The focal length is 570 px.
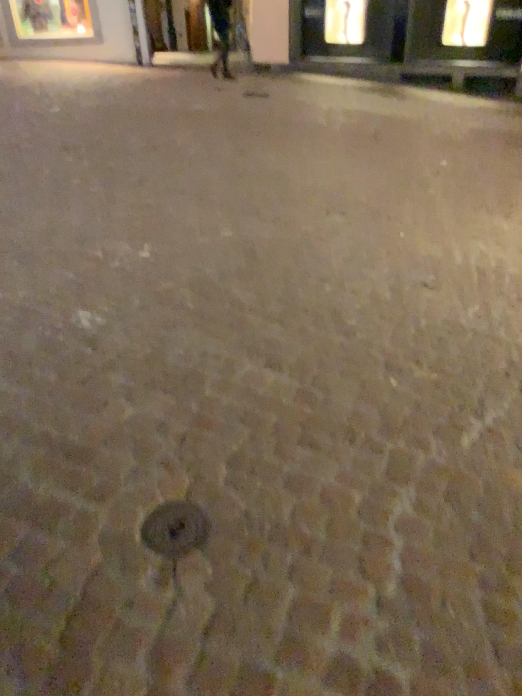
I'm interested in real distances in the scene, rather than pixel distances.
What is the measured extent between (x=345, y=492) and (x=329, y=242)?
7.60ft

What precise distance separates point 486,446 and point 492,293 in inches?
57.3

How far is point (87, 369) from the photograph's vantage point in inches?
88.3

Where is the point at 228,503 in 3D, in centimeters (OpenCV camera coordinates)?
(-9, 48, 168)

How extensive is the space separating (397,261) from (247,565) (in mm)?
2482

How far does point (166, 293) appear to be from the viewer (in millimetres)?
2893

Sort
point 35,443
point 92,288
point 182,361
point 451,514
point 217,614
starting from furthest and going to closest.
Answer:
point 92,288 → point 182,361 → point 35,443 → point 451,514 → point 217,614

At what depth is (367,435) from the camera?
6.54 ft

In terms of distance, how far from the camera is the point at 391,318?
2.81m

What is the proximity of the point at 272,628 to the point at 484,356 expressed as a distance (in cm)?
168

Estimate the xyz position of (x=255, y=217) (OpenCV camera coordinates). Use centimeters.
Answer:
(-3, -89, 411)

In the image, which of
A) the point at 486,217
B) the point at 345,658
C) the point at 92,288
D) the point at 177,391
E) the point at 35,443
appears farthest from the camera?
the point at 486,217

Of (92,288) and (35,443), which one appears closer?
(35,443)

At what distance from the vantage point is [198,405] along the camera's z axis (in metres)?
2.09

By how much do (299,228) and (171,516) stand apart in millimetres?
2716

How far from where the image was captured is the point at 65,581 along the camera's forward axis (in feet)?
4.65

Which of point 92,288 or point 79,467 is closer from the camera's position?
point 79,467

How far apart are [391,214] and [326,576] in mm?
3440

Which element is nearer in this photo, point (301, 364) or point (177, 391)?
point (177, 391)

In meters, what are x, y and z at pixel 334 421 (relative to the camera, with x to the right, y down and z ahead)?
(0.27, 0.29, 2.05)

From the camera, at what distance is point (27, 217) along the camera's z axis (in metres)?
3.82

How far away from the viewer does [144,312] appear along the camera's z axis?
2.69 meters

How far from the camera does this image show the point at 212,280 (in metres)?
3.08
